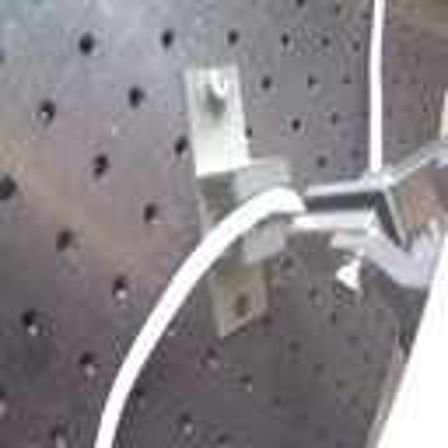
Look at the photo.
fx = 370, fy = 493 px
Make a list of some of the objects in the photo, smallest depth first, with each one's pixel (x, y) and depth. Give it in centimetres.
metal mounting bracket: [225, 173]; 13.5 cm
silver screw: [218, 82]; 15.2 cm
white cable: [376, 152]; 22.1 cm

